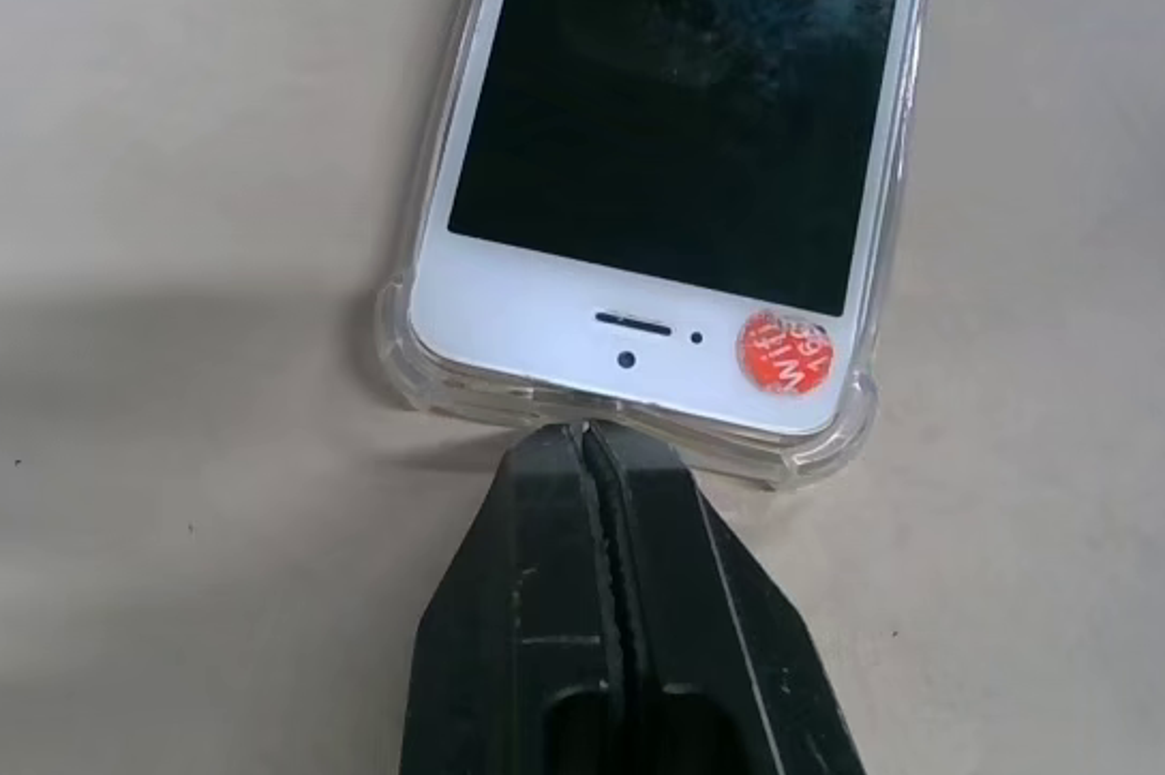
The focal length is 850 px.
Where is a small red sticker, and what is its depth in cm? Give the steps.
Pixel: (784, 352)
Endpoints: (740, 344), (829, 367)
Apparent size = sqrt((829 - 740)^2 + (367 - 344)^2) = 92 px
Actual size ≈ 1.2 cm
Distance from the camera = focal length * actual size / apparent size = 850 * 1.2 / 92 = 11.1 cm
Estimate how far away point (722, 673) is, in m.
0.06
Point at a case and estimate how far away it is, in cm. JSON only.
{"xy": [435, 384], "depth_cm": 10.3}
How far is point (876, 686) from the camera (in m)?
0.10
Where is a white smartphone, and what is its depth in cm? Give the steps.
Pixel: (660, 213)
Endpoints: (458, 86), (893, 183)
Apparent size = sqrt((893 - 458)^2 + (183 - 86)^2) = 446 px
Actual size ≈ 5.7 cm
Distance from the camera = focal length * actual size / apparent size = 850 * 5.7 / 446 = 10.9 cm
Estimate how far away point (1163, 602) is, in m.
0.11
